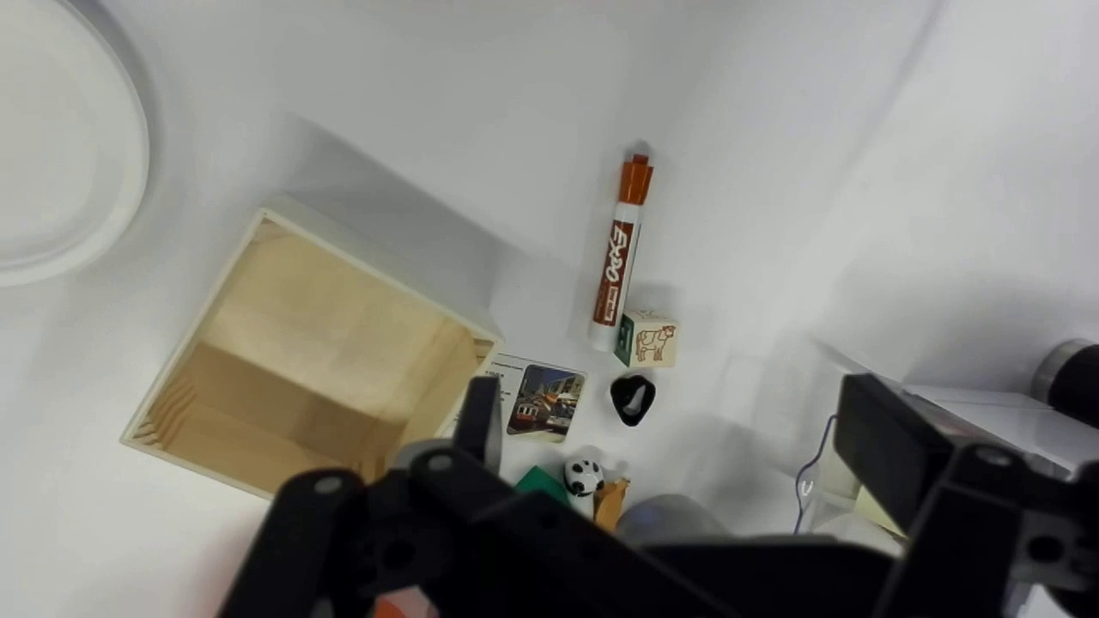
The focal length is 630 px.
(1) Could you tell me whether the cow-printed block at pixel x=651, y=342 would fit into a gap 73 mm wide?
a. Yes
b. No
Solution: a. Yes
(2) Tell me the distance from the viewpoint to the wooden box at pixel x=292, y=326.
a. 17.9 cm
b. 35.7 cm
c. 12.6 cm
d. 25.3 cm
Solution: b. 35.7 cm
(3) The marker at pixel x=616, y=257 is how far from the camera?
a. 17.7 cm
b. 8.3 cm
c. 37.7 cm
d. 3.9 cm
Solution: c. 37.7 cm
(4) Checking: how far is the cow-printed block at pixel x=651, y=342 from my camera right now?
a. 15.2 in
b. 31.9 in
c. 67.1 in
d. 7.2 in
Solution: a. 15.2 in
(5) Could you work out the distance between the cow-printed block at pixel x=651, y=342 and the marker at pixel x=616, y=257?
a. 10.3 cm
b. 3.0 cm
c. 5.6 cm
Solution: c. 5.6 cm
